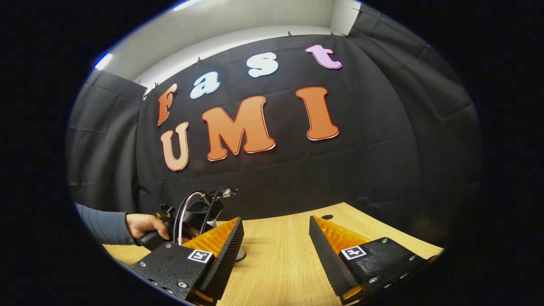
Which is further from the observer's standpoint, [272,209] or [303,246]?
[272,209]

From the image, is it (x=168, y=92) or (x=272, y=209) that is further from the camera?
(x=168, y=92)

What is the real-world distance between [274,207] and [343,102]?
67.1cm

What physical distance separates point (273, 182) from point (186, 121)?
67.0 cm

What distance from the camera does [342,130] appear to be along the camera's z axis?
58.0cm

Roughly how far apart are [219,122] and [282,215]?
2.029 feet

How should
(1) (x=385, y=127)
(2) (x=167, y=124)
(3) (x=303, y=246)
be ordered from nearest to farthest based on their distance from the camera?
1. (3) (x=303, y=246)
2. (1) (x=385, y=127)
3. (2) (x=167, y=124)

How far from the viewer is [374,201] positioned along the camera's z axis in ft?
1.739

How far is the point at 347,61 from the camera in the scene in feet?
1.948

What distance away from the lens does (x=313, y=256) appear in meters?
0.234

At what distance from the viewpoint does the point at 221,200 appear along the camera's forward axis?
0.676 m

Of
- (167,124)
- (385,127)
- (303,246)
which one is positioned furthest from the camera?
(167,124)

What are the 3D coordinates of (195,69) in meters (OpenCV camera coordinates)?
(-0.600, -0.749, 0.803)

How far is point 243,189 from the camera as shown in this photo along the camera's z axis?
0.658 metres

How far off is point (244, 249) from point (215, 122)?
66.4 cm

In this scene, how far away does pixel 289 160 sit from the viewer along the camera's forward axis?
2.036ft

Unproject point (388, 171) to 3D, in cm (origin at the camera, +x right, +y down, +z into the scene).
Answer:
(58.2, 9.9, 51.9)

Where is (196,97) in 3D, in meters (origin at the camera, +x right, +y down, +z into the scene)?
(-0.486, -0.411, 0.750)

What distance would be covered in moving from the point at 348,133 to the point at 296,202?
1.419ft

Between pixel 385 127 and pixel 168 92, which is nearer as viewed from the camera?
pixel 385 127

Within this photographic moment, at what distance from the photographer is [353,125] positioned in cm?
57.1

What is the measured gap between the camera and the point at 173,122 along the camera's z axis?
0.769 meters

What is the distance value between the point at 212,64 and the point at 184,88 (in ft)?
0.931
